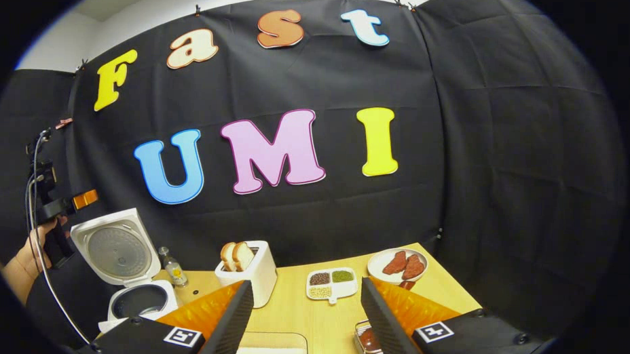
1. Compute the norm of the vector from the rice cooker at <130, 276> to pixel <228, 164>. I need it in cm. Just the number.
59
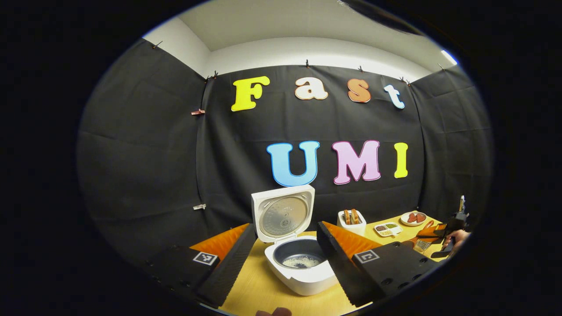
2. Compute the norm of the vector from the white holder at <352, 221> to pixel <321, 208>. I need it in cm. Just the number.
28
